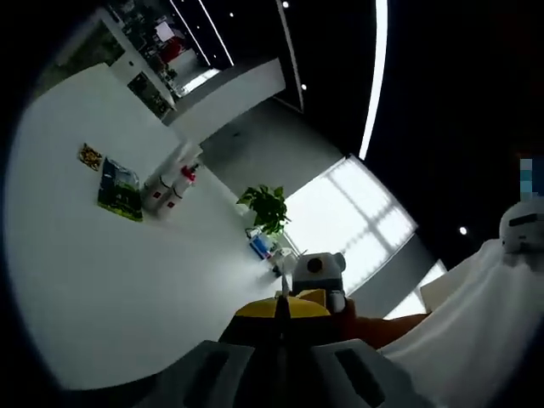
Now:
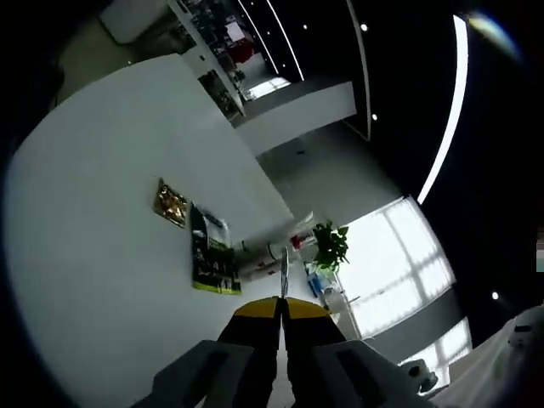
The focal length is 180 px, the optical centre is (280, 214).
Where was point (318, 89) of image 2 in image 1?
[246, 70]
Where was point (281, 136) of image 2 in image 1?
[215, 123]
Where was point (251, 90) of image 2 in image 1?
[184, 87]
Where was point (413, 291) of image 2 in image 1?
[376, 246]
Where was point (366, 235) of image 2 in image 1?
[313, 199]
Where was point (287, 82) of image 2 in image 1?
[218, 71]
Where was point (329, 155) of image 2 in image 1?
[265, 132]
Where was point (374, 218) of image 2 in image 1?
[318, 182]
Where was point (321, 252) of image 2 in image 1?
[260, 215]
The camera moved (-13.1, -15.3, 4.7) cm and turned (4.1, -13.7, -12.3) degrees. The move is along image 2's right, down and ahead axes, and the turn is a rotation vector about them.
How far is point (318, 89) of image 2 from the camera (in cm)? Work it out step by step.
In image 1: (246, 70)
Lens distortion: too large to triangulate
Depth ≈ 217.6 cm
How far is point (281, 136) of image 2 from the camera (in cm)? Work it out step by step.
In image 1: (215, 123)
Lens distortion: too large to triangulate
Depth ≈ 270.0 cm
